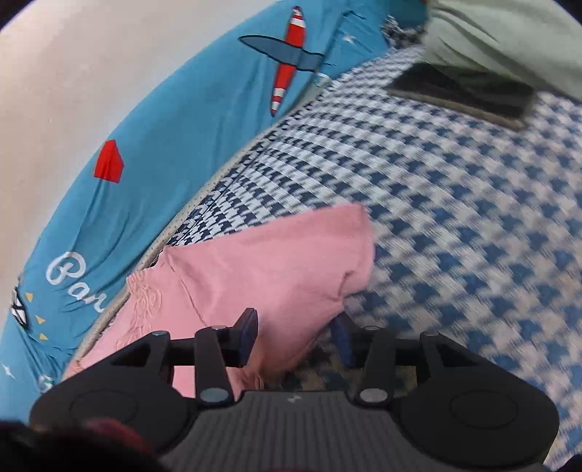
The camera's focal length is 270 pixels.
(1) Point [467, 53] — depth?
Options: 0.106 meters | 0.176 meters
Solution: 0.176 meters
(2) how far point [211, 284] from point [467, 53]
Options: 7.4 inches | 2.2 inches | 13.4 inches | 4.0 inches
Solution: 13.4 inches
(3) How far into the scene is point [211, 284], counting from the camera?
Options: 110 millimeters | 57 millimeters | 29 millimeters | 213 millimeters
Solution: 213 millimeters
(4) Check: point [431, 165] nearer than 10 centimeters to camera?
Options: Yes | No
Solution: No
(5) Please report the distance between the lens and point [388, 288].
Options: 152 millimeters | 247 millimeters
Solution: 152 millimeters
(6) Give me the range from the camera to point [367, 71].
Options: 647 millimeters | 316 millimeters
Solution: 316 millimeters
